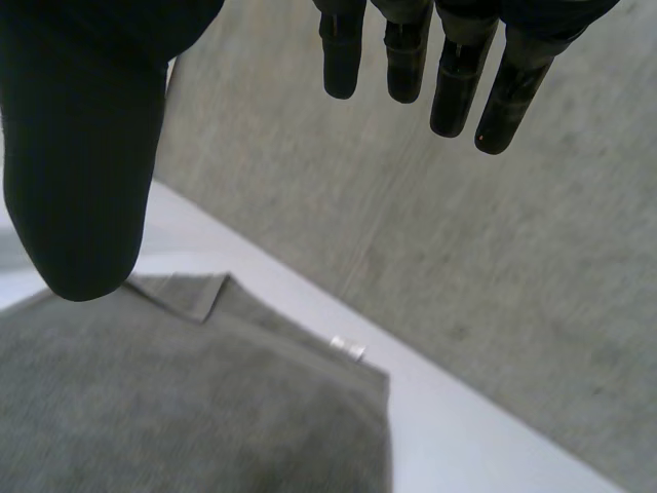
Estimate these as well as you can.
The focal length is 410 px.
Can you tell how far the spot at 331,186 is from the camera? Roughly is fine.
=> 748 mm from the camera.
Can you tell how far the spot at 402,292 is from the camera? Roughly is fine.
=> 700 mm from the camera.
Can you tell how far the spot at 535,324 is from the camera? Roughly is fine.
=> 608 mm from the camera.
